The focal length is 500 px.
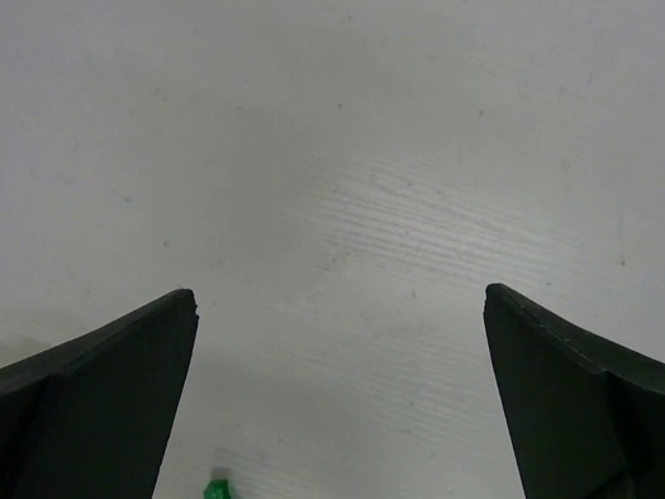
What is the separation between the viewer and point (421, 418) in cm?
28.1

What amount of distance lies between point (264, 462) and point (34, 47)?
28.0 centimetres

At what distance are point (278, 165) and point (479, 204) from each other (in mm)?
122

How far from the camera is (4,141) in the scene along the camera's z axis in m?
0.299

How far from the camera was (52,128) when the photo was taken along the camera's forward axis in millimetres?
300

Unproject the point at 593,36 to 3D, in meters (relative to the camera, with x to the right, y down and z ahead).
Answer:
(0.169, -0.138, 0.309)

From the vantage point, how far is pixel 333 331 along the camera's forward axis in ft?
0.940

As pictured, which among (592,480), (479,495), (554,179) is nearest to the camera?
(592,480)

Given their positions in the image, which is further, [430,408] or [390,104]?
[390,104]

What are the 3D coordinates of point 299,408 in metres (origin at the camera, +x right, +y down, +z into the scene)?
(-0.018, 0.088, 0.281)

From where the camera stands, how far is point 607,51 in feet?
1.012

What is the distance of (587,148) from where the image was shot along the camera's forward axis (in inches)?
11.82

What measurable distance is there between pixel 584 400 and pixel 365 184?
22.6 centimetres

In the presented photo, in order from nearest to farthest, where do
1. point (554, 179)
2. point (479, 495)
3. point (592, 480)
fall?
point (592, 480) → point (479, 495) → point (554, 179)

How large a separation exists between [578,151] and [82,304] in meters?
0.307

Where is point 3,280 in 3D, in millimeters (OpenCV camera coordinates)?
(-185, 17, 289)

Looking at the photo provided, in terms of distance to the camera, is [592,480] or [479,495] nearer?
[592,480]

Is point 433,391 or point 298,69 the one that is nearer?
point 433,391

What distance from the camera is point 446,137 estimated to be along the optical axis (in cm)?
30.0

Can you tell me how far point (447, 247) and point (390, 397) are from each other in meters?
0.091

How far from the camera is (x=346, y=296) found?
0.289 m

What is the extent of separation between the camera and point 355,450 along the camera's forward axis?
27.9cm

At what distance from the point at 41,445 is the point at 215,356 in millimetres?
207
